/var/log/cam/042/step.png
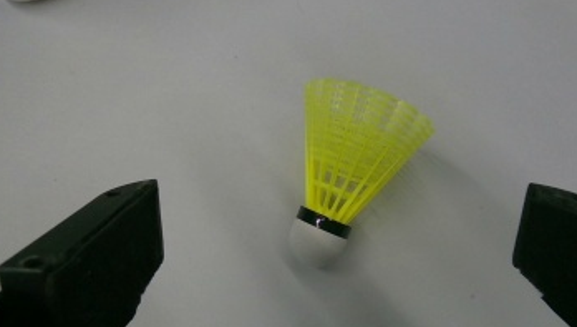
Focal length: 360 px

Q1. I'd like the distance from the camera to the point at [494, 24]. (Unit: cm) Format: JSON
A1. {"result_cm": 23.1}

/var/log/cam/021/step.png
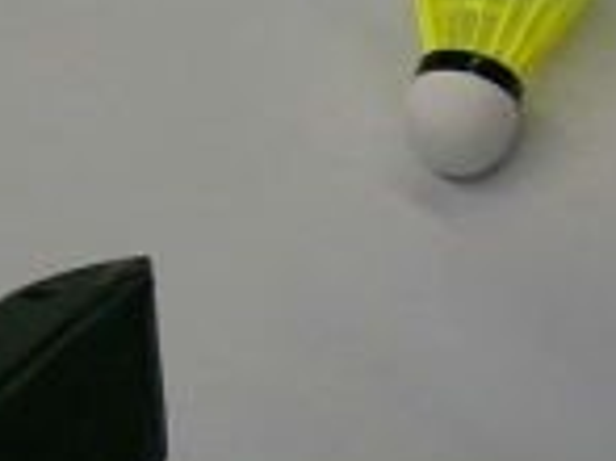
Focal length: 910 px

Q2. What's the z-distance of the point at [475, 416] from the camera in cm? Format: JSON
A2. {"result_cm": 17.4}

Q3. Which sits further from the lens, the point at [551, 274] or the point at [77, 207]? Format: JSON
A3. {"result": "point at [77, 207]"}

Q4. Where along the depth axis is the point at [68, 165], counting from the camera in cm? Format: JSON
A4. {"result_cm": 25.9}

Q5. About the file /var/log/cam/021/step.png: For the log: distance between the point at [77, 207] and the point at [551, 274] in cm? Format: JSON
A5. {"result_cm": 12.3}

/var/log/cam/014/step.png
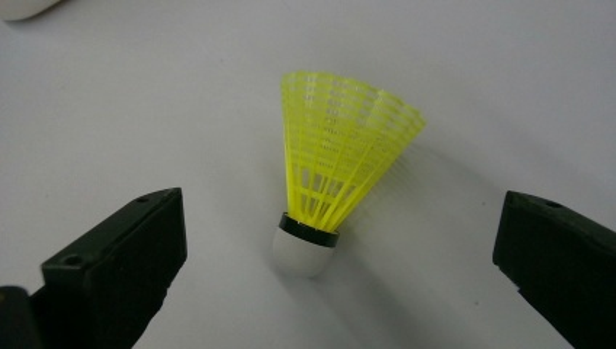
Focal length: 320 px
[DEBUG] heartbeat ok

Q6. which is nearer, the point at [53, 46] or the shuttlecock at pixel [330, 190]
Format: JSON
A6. {"result": "shuttlecock at pixel [330, 190]"}

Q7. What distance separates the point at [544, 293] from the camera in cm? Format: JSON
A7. {"result_cm": 7.1}

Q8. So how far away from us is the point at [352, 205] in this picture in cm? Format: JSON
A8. {"result_cm": 13.2}

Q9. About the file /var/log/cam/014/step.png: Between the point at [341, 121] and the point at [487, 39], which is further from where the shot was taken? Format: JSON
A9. {"result": "point at [487, 39]"}

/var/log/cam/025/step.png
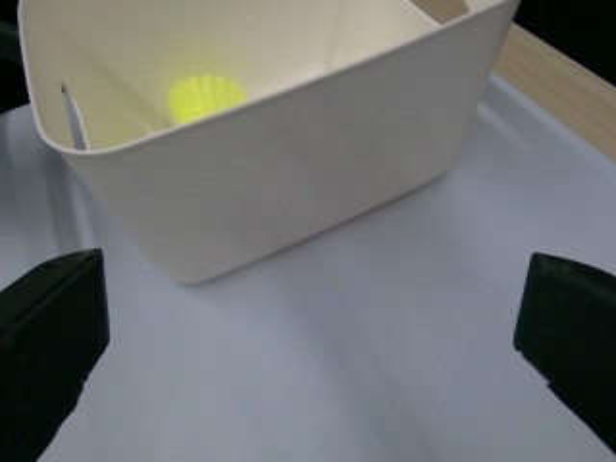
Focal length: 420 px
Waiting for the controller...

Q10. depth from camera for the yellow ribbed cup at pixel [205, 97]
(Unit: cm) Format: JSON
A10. {"result_cm": 32.6}

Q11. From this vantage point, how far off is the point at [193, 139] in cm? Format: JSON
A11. {"result_cm": 17.7}

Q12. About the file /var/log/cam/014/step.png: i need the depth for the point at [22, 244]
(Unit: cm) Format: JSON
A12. {"result_cm": 16.8}

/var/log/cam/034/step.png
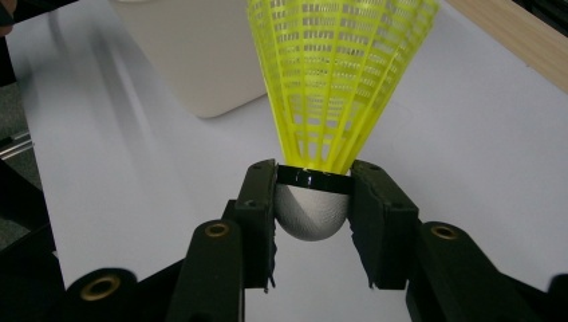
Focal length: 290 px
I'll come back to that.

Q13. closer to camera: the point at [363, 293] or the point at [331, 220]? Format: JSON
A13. {"result": "point at [331, 220]"}

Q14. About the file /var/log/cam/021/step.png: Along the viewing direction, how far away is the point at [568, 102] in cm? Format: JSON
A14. {"result_cm": 22.4}

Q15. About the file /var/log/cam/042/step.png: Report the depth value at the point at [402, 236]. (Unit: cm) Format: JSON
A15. {"result_cm": 18.0}

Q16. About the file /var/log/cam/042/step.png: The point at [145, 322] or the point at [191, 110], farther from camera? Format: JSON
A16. {"result": "point at [191, 110]"}

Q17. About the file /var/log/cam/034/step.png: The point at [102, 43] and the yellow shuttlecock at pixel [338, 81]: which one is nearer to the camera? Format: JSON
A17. {"result": "yellow shuttlecock at pixel [338, 81]"}

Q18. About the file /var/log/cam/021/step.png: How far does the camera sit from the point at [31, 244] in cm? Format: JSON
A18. {"result_cm": 24.3}

